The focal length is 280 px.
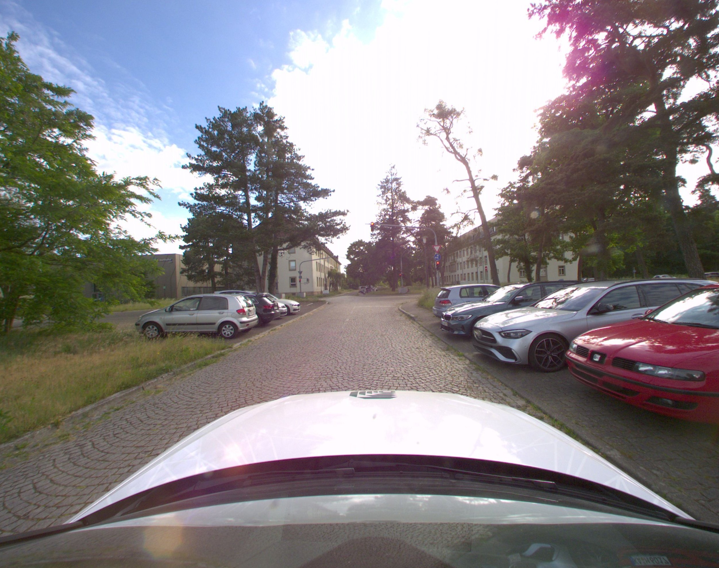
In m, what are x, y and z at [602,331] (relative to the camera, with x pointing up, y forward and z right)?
(-0.63, 3.64, 3.27)

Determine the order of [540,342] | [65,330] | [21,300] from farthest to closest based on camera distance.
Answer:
1. [65,330]
2. [21,300]
3. [540,342]

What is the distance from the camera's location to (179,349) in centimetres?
702

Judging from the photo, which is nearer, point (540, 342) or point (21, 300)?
point (540, 342)

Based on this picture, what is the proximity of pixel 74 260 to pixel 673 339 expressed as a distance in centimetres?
1319

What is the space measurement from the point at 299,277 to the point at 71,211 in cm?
5085

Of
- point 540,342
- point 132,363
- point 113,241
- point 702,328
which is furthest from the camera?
point 113,241

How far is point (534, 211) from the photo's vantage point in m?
12.5

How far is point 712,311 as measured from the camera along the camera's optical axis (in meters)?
3.88

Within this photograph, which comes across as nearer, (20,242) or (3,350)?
(3,350)

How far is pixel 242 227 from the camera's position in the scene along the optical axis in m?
28.7

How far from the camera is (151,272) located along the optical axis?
362 inches

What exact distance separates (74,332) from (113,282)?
2.97 metres

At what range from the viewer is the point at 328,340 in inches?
326

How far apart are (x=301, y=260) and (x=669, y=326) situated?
58.0m

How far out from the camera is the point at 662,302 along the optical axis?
12.6 feet

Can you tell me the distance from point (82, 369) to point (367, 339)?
6.27 metres

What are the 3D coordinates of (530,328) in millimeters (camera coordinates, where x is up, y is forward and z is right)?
(-756, 4709, 2943)

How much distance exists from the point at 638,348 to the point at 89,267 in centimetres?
1356

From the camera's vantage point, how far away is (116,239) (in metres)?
10.9

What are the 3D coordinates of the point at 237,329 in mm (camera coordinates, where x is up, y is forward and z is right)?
(-1524, 9670, -4116)

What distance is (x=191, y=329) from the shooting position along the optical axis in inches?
374

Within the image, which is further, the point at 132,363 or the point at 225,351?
the point at 225,351
